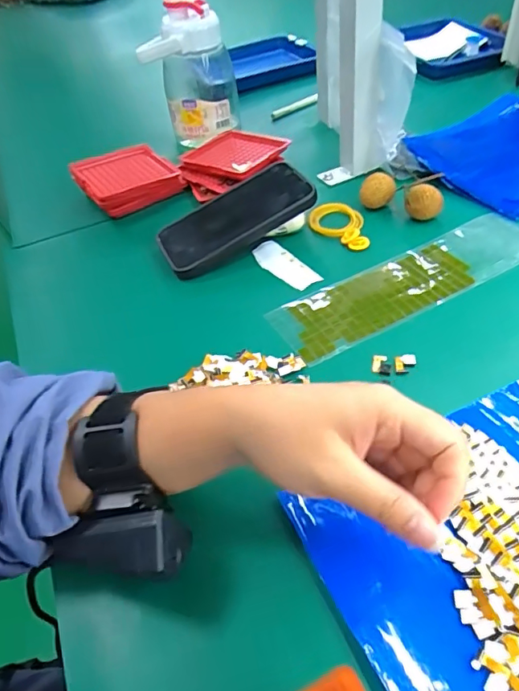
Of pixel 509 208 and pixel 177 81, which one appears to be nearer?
pixel 509 208

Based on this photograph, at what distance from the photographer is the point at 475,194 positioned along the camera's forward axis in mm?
537

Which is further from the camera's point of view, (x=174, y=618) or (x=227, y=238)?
(x=227, y=238)

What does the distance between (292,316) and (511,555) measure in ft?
0.78

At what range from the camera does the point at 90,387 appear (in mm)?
293

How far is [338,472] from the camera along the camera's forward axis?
0.22 meters

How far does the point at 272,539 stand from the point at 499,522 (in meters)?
0.13

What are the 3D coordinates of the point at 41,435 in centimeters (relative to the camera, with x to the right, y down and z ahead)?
(-11.5, 4.8, 26.1)

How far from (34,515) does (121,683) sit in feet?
0.34

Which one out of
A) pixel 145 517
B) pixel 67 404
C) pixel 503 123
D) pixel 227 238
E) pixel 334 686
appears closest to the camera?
pixel 334 686

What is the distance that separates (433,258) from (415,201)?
0.203ft

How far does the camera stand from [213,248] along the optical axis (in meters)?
0.47

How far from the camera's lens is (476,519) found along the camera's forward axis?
28.7 cm

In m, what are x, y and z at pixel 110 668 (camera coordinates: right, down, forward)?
(-0.081, 0.175, 0.267)

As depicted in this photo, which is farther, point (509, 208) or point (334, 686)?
point (509, 208)

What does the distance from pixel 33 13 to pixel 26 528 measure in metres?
1.45

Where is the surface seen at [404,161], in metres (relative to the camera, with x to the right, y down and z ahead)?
(0.163, -0.207, 0.558)

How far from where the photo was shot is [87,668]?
267mm

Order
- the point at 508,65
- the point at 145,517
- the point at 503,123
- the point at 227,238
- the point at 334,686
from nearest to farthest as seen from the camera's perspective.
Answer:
the point at 334,686
the point at 145,517
the point at 227,238
the point at 503,123
the point at 508,65

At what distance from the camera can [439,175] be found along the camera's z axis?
1.767 ft

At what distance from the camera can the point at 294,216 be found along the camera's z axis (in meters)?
0.49

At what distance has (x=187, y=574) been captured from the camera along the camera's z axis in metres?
0.28

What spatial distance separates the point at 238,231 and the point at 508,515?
1.076 feet
